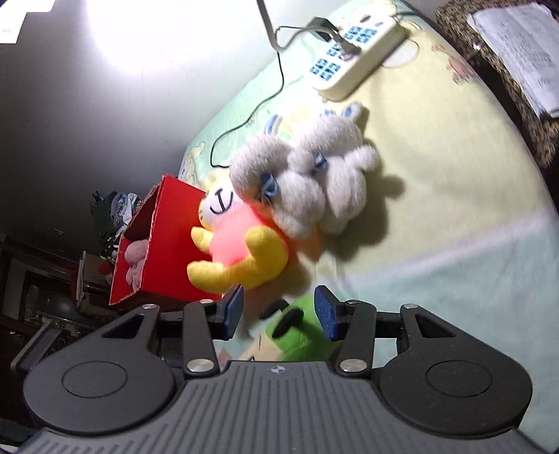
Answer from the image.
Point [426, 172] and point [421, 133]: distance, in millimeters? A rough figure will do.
47 millimeters

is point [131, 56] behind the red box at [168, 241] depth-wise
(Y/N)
Y

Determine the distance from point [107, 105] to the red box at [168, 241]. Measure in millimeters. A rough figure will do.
648 millimeters

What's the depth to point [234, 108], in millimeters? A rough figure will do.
626 millimeters

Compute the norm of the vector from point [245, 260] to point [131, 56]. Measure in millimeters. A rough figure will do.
658 millimeters

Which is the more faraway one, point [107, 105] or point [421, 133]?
point [107, 105]

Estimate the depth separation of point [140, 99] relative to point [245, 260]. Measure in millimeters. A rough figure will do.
375 millimeters

